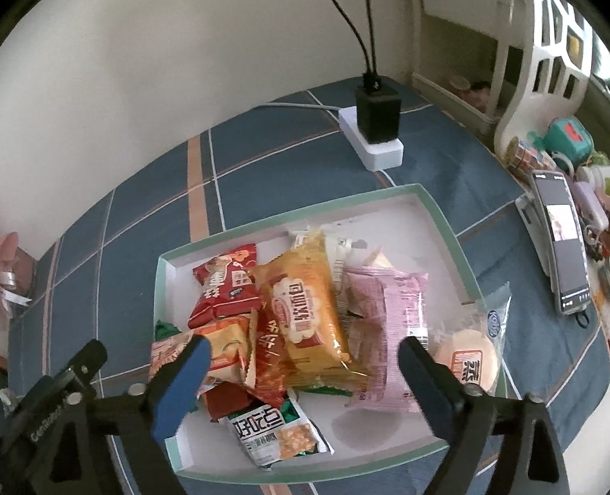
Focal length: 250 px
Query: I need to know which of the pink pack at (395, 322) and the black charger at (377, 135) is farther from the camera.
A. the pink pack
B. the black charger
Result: B. the black charger
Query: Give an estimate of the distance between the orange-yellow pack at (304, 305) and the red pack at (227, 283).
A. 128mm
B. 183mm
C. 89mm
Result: C. 89mm
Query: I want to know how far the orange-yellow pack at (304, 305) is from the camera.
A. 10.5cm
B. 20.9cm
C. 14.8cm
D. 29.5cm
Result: C. 14.8cm
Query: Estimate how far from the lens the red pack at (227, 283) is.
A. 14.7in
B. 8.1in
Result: B. 8.1in
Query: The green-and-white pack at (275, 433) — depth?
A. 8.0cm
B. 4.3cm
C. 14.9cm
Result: C. 14.9cm
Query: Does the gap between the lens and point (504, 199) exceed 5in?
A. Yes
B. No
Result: A. Yes
